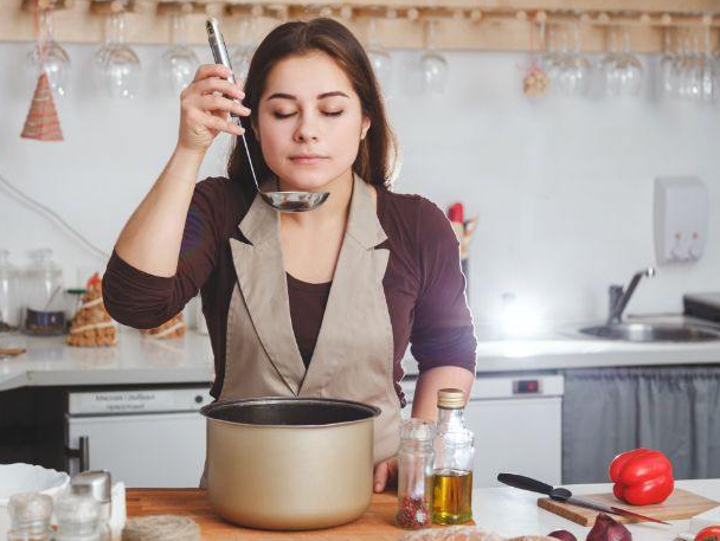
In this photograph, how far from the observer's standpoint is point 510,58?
384 cm

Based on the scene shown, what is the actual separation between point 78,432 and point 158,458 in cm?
21

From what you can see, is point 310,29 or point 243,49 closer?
point 310,29

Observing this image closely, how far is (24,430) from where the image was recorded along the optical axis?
3.38 m

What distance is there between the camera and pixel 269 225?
1.96m

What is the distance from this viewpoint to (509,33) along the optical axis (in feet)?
12.5

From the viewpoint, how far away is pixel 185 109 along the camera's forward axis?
5.46 ft

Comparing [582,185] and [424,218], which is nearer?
[424,218]

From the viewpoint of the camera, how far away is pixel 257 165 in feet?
6.74

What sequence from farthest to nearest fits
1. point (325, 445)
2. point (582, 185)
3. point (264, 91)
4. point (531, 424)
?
1. point (582, 185)
2. point (531, 424)
3. point (264, 91)
4. point (325, 445)

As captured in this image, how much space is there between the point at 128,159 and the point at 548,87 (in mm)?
1387

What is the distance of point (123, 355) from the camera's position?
3103 mm

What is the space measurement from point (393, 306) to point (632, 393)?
59.9 inches

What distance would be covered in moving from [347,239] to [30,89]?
1862 millimetres

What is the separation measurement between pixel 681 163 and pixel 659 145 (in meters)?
0.11

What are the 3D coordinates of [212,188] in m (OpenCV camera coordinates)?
(-0.26, -0.14, 2.00)

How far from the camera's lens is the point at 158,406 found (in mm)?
2929

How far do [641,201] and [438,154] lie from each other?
2.44ft

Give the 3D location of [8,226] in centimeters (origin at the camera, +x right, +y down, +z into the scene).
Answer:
(-107, -13, 351)

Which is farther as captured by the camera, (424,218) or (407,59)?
(407,59)

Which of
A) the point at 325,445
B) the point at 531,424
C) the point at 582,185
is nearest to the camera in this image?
the point at 325,445

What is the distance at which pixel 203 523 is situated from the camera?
155 cm

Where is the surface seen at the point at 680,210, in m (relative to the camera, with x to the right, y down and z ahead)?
(1.10, -0.21, 3.97)
